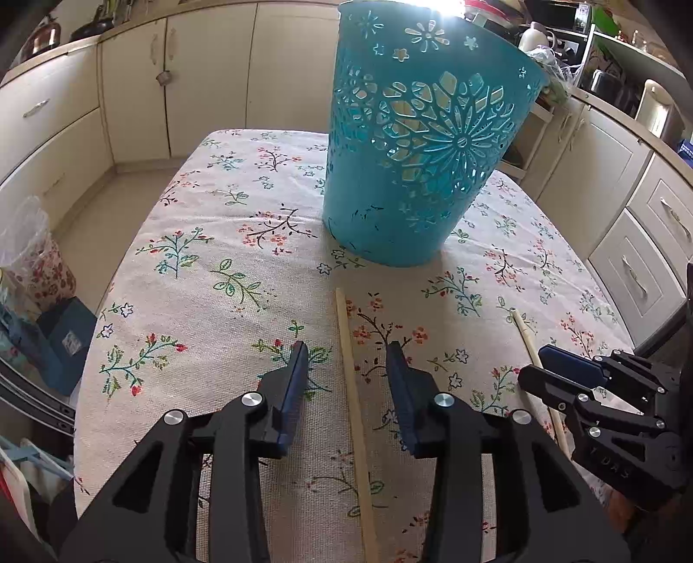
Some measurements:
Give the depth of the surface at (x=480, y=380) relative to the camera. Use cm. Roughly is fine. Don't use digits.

Fourteen centimetres

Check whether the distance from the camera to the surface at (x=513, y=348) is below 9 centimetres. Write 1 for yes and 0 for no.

0

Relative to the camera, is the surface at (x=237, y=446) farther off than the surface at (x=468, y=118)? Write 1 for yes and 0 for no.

0

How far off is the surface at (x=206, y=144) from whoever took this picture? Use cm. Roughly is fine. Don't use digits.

Twenty-six centimetres

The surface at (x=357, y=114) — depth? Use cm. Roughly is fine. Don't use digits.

Twelve centimetres

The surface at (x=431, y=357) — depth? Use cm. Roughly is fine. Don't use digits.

Fourteen centimetres

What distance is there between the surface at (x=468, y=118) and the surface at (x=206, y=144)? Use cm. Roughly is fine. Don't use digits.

Twenty-nine centimetres

